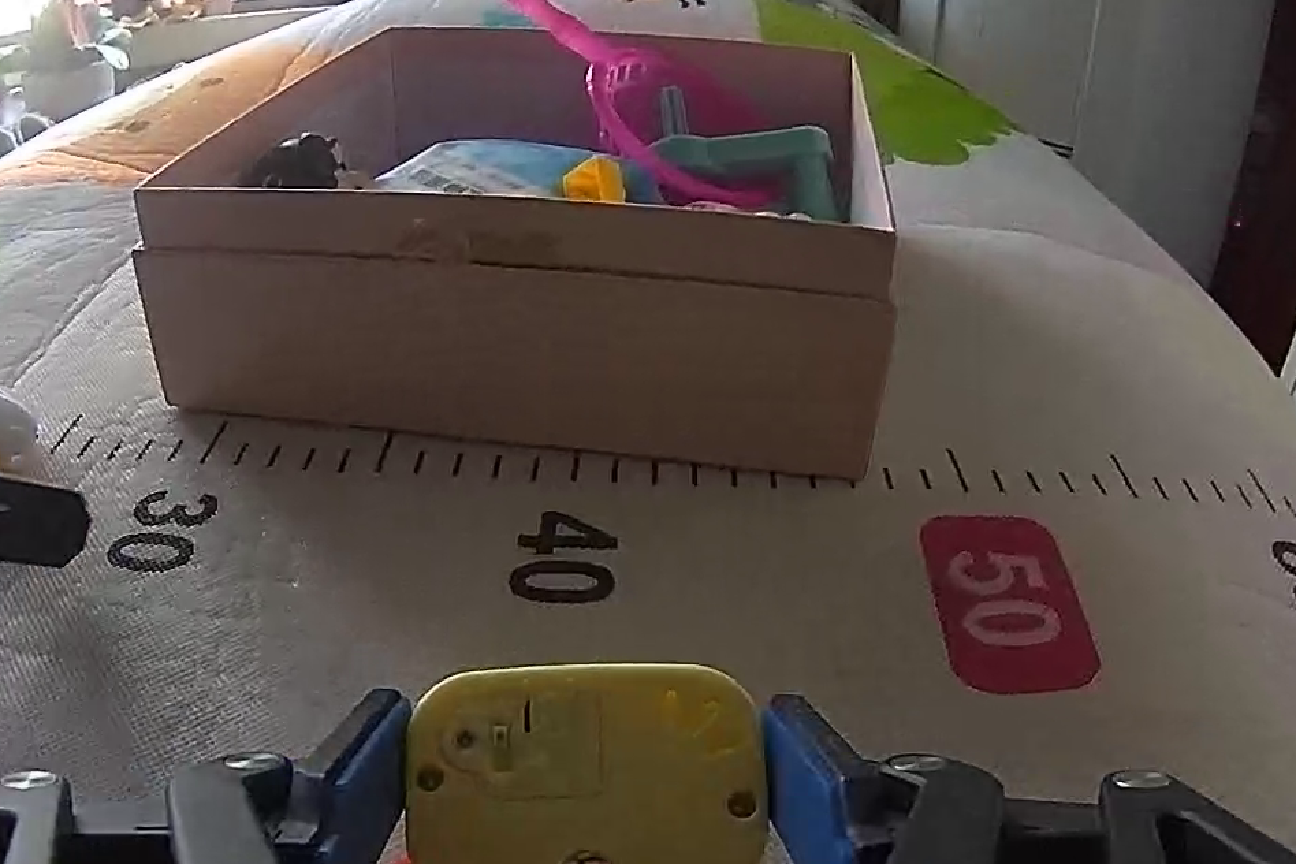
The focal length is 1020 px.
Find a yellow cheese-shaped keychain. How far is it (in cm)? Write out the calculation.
Pixel: (563, 792)
Edge pixels: (406, 818), (764, 788)
Span in pixels = sqrt((764 - 406)^2 + (818 - 788)^2) = 359 px
Actual span: about 4.2 cm
Distance from the camera = focal length * actual span / span in pixels = 1020 * 4.2 / 359 = 11.9 cm
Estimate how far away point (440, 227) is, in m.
0.23
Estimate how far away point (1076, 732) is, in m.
0.19
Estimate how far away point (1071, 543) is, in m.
0.23
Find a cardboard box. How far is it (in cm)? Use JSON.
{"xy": [692, 335], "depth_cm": 23.8}
